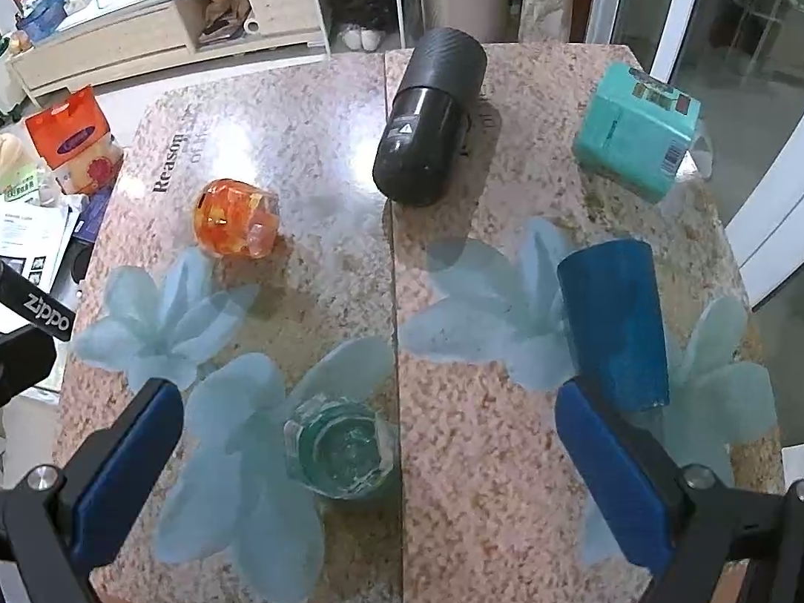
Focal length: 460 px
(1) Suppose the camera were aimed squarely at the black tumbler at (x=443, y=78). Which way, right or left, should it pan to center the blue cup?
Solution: right
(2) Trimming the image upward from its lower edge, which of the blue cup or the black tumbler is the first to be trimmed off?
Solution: the blue cup
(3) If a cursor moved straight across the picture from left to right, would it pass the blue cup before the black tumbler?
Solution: no
